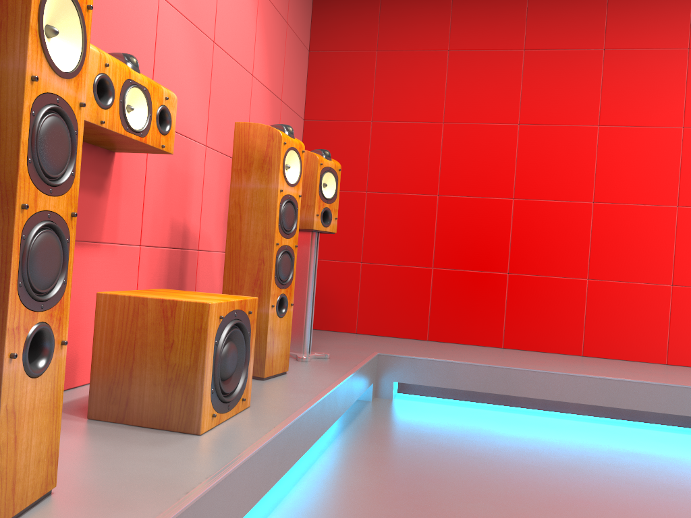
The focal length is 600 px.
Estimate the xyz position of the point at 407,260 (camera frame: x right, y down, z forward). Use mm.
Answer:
(432, 12, 4138)

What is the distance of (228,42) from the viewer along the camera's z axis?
3.01 metres

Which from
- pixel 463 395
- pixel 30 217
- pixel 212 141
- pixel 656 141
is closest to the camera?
pixel 30 217

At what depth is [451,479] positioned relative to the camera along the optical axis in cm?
213

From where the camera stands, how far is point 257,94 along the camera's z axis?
3435 millimetres

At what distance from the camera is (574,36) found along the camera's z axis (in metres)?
3.93

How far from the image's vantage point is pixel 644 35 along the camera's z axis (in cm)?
384

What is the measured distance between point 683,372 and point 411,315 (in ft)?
5.47

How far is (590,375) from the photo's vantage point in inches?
123

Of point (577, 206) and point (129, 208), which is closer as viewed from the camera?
point (129, 208)

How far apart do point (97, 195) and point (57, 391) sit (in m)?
1.09

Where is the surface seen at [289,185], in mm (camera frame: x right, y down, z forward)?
(-229, -304, 2463)

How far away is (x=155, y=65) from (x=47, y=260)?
1.54 m

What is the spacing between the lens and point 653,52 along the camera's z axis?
12.5ft

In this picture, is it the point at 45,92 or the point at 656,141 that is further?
the point at 656,141

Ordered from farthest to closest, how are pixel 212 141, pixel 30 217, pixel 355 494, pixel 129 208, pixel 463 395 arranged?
pixel 463 395, pixel 212 141, pixel 129 208, pixel 355 494, pixel 30 217

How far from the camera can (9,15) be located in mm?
984

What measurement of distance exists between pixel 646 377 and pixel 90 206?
2.85 metres

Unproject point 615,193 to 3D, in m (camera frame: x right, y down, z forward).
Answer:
(1.74, -0.42, 3.85)

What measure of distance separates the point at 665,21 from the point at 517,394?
2.58 metres

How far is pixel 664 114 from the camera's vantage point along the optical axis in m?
3.80

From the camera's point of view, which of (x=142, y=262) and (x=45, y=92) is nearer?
(x=45, y=92)

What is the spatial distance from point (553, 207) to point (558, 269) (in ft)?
1.34
